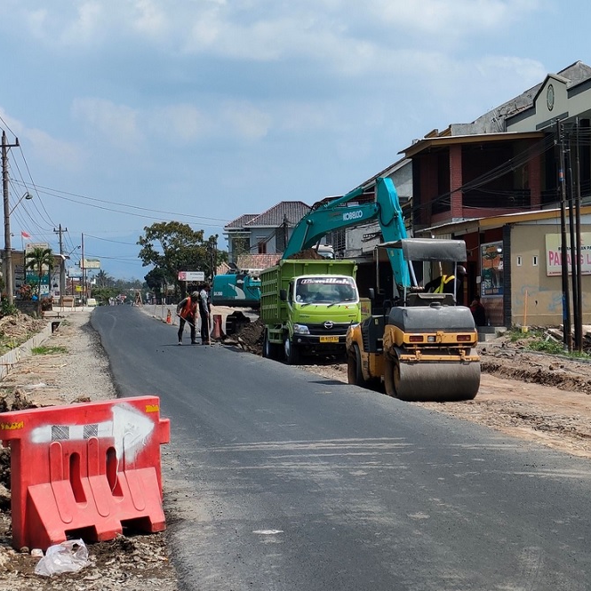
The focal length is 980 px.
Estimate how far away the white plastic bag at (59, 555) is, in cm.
678.1
